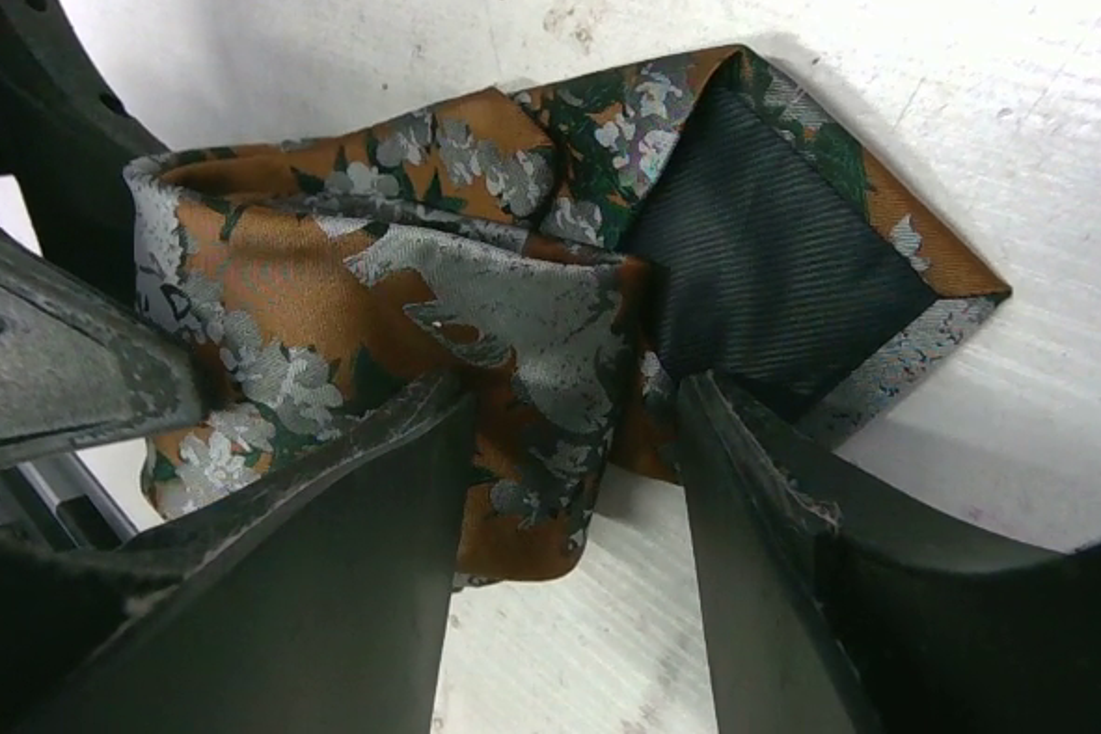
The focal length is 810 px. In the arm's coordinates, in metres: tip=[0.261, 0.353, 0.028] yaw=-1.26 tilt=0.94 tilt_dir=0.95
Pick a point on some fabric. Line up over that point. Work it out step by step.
Fabric: at (610, 231)
Spot straight below the gripper: (573, 384)
Error right in the picture ≈ -0.001 m
Error up in the picture ≈ 0.028 m
Picture right, in the arm's axes = (cos(yaw), sin(yaw)) = (cos(-1.26), sin(-1.26)) = (0.306, -0.952)
Picture up, in the arm's axes = (-sin(yaw), cos(yaw)) = (0.952, 0.306)
Move = error right × picture right + error up × picture up = -0.001 × (0.306, -0.952) + 0.028 × (0.952, 0.306) = (0.026, 0.010) m
Goal = tip + move = (0.261, 0.353) + (0.026, 0.010) = (0.287, 0.363) m
Distance to move = √(0.026² + 0.010²) = 0.028 m
Lined up already (within 0.02 m)? 0.028 ≥ 0.02, so no
